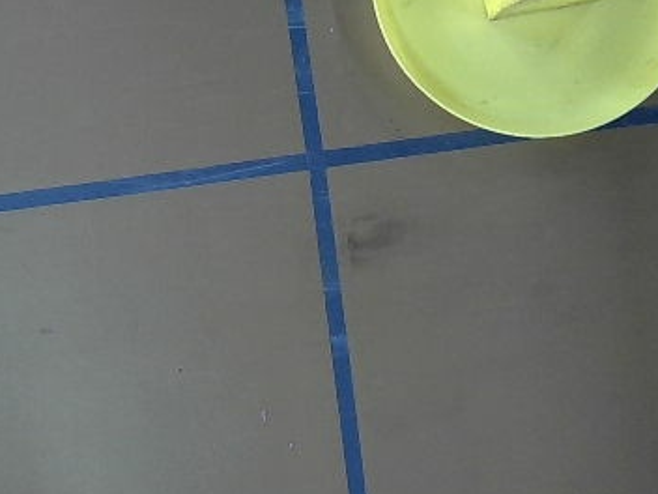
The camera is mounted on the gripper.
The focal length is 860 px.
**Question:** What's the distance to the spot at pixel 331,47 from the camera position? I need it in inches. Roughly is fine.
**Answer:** 19 in.

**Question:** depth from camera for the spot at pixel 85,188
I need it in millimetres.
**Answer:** 486 mm from the camera.

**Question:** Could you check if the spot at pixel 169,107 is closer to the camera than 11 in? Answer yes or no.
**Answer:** No.

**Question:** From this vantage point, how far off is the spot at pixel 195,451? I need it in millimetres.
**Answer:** Its depth is about 503 mm.

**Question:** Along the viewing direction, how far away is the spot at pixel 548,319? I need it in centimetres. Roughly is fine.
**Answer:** Estimated at 52 cm.

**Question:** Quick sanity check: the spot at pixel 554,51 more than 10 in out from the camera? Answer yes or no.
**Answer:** Yes.

